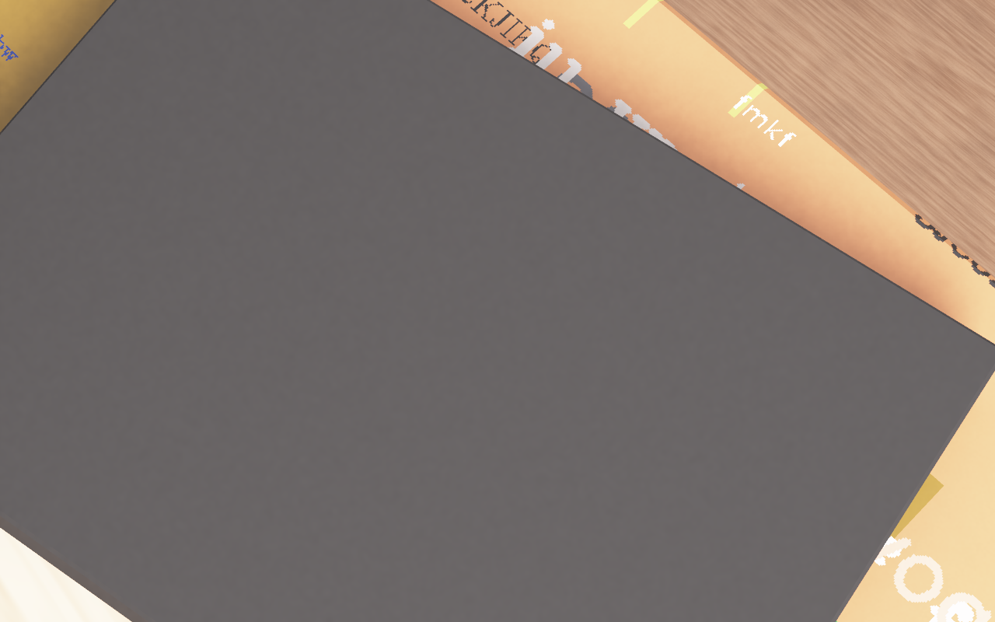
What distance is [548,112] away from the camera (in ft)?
1.361

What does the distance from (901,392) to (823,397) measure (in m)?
0.016

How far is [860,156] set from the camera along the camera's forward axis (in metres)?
1.234

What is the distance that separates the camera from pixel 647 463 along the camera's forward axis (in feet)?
1.270

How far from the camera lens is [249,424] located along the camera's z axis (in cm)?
39.0

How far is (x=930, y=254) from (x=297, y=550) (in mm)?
154

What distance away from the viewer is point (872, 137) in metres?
1.239

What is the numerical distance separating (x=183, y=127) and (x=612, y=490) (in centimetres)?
11.8

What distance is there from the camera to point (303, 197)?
0.408 m

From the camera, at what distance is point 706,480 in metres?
0.386

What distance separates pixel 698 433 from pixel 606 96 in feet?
0.307

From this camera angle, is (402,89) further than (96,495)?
Yes

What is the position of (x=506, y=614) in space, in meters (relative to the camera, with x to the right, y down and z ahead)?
(0.002, 0.058, 0.376)

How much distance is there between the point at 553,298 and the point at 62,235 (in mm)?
101

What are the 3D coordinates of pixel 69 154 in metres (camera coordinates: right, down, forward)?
(-0.089, -0.033, 0.411)

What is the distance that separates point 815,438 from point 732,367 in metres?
0.021

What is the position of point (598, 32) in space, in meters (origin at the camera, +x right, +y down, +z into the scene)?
(0.023, -0.064, 0.453)

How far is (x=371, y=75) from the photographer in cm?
41.8

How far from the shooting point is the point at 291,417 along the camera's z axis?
1.281ft
